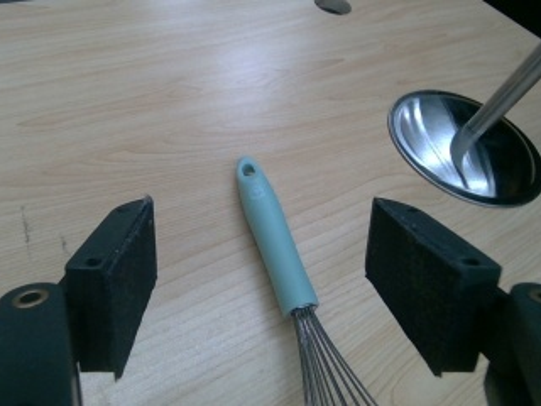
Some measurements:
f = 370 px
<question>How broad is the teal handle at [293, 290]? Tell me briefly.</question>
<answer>Width-wise, the teal handle at [293, 290] comes in at 2.2 centimeters.</answer>
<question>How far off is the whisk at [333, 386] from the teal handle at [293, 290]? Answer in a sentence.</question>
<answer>The real-world distance between the teal handle at [293, 290] and the whisk at [333, 386] is approximately 5.6 centimeters.</answer>
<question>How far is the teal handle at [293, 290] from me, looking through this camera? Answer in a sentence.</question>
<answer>The z-distance from the camera to the teal handle at [293, 290] is 21.1 centimeters.</answer>
